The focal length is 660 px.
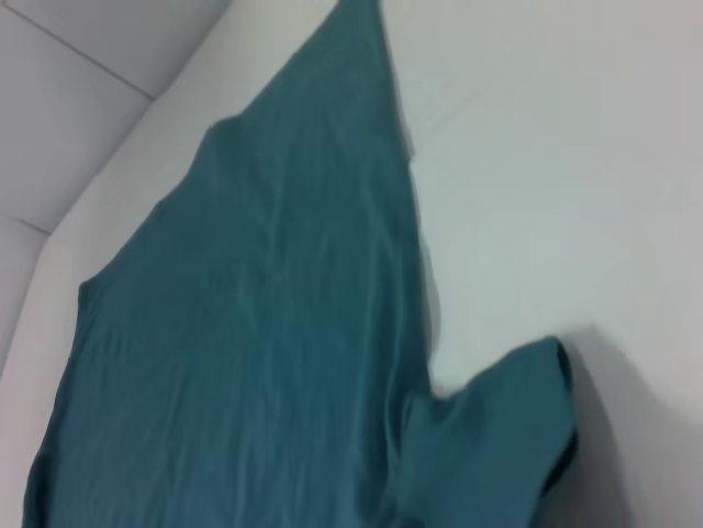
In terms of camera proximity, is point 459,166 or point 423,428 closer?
point 423,428

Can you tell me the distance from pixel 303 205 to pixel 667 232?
0.920 ft

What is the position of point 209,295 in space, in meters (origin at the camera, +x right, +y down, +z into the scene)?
(-0.120, 0.023, 0.537)

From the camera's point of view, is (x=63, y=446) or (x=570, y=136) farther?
(x=63, y=446)

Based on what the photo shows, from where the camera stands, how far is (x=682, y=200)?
9.62 inches

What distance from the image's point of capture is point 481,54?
387mm

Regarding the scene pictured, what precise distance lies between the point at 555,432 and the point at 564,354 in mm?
32

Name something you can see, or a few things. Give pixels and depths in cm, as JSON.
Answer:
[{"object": "sleeve", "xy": [500, 435], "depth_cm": 25.0}, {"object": "shirt", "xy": [265, 331], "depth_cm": 44.1}]

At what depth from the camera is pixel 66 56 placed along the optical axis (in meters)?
0.94

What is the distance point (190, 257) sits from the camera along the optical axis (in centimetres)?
60.5

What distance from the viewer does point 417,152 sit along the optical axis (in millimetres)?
395

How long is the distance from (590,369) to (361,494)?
11.6 cm

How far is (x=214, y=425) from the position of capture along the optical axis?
0.44 m

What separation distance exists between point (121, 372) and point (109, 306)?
134 mm

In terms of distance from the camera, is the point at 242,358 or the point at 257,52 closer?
the point at 242,358

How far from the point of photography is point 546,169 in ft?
1.00

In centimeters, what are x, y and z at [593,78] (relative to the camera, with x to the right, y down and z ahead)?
(10.8, -8.6, 30.7)

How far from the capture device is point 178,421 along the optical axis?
482 millimetres
